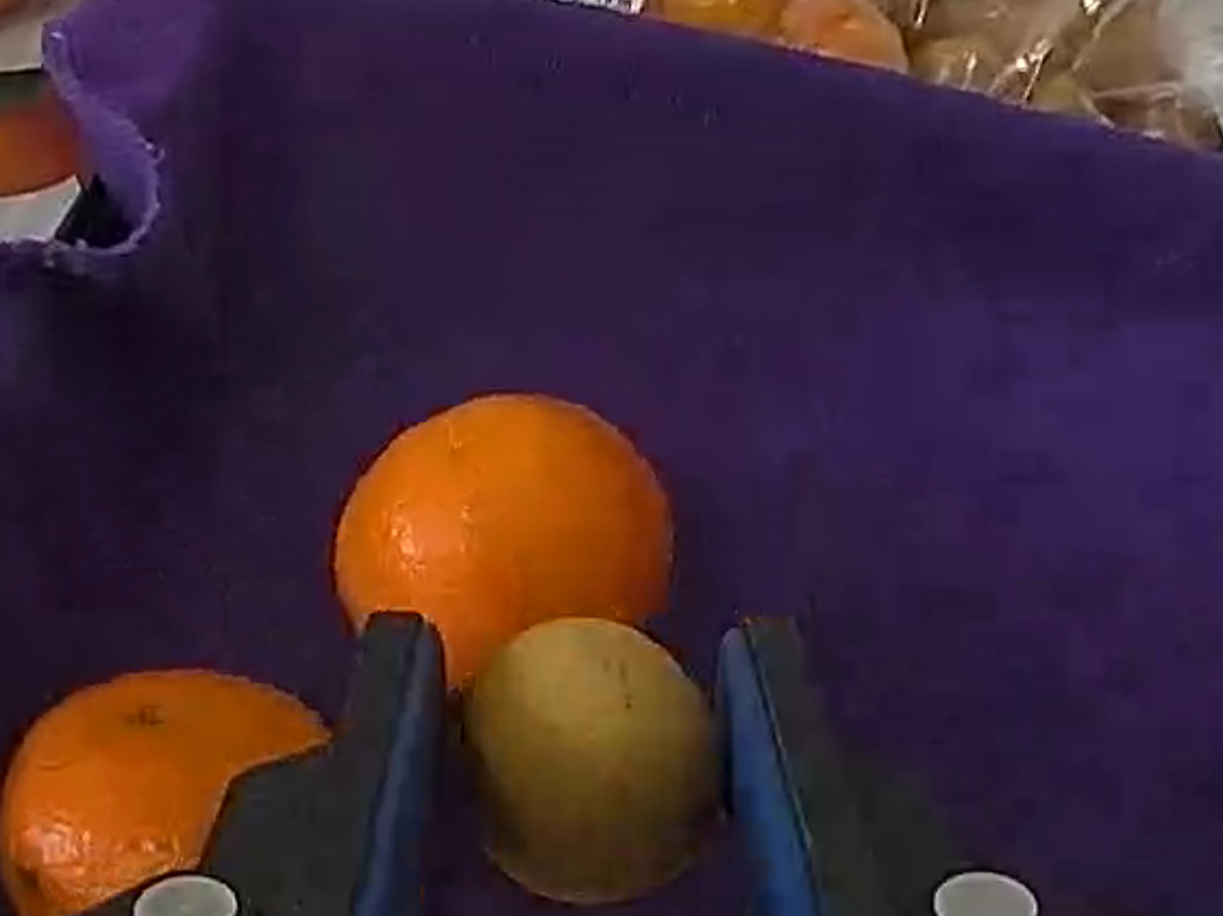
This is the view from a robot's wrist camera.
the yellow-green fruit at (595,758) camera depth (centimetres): 10.2
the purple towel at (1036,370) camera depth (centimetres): 24.0
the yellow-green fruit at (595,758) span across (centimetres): 2.0
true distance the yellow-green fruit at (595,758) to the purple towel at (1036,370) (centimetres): 16.3
